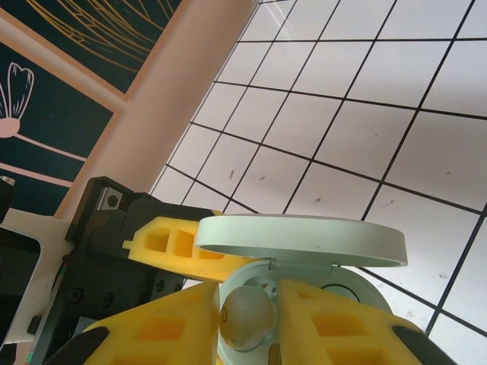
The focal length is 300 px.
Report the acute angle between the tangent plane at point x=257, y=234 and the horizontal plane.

19 deg.

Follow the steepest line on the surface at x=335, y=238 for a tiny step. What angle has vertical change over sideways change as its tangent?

43 deg.

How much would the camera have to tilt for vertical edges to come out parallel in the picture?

47 deg.

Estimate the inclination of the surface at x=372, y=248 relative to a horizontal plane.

63 deg.

